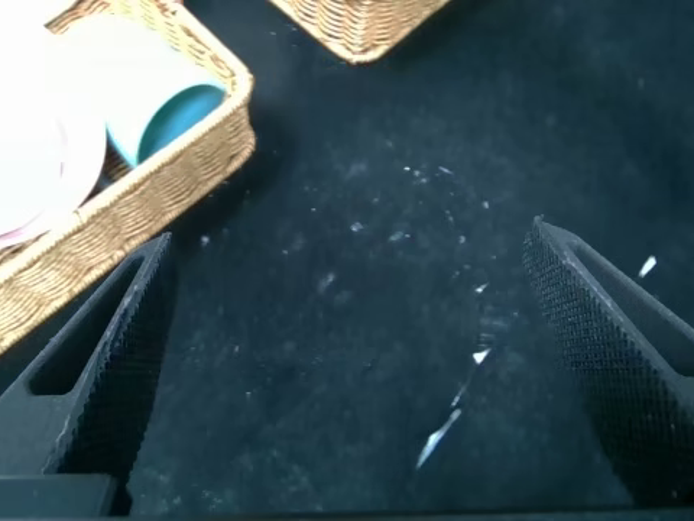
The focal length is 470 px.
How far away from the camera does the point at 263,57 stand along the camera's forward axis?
384mm

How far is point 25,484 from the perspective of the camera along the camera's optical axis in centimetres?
5.8

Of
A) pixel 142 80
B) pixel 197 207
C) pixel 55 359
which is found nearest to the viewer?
pixel 55 359

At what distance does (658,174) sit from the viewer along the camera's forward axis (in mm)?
391

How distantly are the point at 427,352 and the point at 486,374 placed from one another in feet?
0.134

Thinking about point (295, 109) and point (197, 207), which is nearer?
point (197, 207)

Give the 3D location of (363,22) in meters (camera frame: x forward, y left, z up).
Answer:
(0.356, -0.012, 0.181)

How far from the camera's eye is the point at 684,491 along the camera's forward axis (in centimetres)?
7.4

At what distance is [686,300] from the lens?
35.3 cm

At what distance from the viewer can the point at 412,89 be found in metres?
0.391

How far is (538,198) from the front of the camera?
0.368 metres

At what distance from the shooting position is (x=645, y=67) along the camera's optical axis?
43.1 cm

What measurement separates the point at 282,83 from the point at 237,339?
211 millimetres

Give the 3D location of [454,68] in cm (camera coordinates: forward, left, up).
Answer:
(40.5, -9.1, 16.4)

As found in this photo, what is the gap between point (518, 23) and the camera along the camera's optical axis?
433 mm

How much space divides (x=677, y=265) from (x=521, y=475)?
20.0 centimetres

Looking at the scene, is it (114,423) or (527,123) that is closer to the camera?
(114,423)

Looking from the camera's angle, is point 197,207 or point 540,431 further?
point 197,207

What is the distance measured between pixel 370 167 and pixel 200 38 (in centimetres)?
14.9

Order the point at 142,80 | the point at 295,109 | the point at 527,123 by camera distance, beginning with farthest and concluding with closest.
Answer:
the point at 527,123 > the point at 295,109 > the point at 142,80

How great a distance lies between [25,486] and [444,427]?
0.891ft

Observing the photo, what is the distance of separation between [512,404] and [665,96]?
12.23 inches

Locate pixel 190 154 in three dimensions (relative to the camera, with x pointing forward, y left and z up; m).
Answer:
(0.286, 0.099, 0.067)
